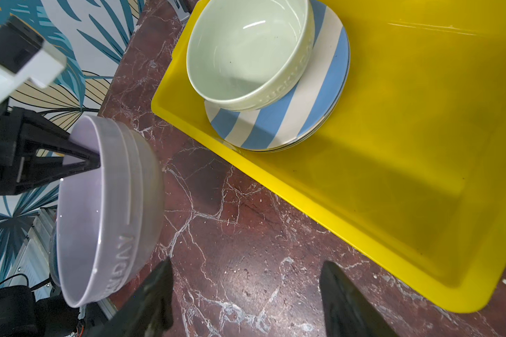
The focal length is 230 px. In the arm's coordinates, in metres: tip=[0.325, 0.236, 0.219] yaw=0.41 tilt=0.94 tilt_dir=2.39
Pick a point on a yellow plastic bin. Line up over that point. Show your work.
Yellow plastic bin: at (447, 143)
Spot straight below the gripper: (328, 246)
Gap right in the picture: about 0.127 m
Gap up in the picture: about 0.090 m
Picture right, in the arm's axes = (cos(yaw), sin(yaw)) = (cos(0.41), sin(0.41)) = (0.917, 0.399)
Picture up, in the arm's axes = (-sin(yaw), cos(yaw)) = (-0.399, 0.917)
Move = gap right * picture right + gap up * picture up = 0.127 * (0.917, 0.399) + 0.090 * (-0.399, 0.917) = (0.081, 0.133) m
Goal = tip + move = (0.325, 0.236) + (0.081, 0.133) = (0.406, 0.369) m
Distance to move = sqrt(0.081^2 + 0.133^2) = 0.156 m
Lined up already (within 0.02 m)? 0.156 >= 0.02, so no
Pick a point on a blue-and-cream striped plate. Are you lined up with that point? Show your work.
Blue-and-cream striped plate: at (269, 129)
Spot straight below the gripper: (328, 246)
Gap right in the picture: about -0.045 m
Gap up in the picture: about 0.127 m
Picture right, in the arm's axes = (cos(yaw), sin(yaw)) = (cos(0.41), sin(0.41)) = (0.917, 0.399)
Picture up, in the arm's axes = (-sin(yaw), cos(yaw)) = (-0.399, 0.917)
Move = gap right * picture right + gap up * picture up = -0.045 * (0.917, 0.399) + 0.127 * (-0.399, 0.917) = (-0.092, 0.099) m
Goal = tip + move = (0.325, 0.236) + (-0.092, 0.099) = (0.233, 0.335) m
Distance to move = sqrt((-0.092)^2 + 0.099^2) = 0.135 m
Lined up (within 0.02 m)? 0.135 >= 0.02, so no
